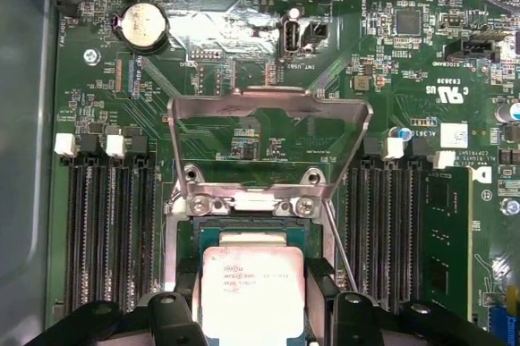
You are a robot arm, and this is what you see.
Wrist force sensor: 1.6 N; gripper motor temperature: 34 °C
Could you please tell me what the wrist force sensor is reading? The wrist force sensor is reading 1.6 N.
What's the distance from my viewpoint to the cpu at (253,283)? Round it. Approximately 15 centimetres
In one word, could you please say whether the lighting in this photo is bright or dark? Bright
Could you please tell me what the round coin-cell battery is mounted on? The green circuit board
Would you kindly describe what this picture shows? A green computer motherboard is seen from above, with a processor between black gripper fingers near an open metal socket frame and memory slots on both sides.
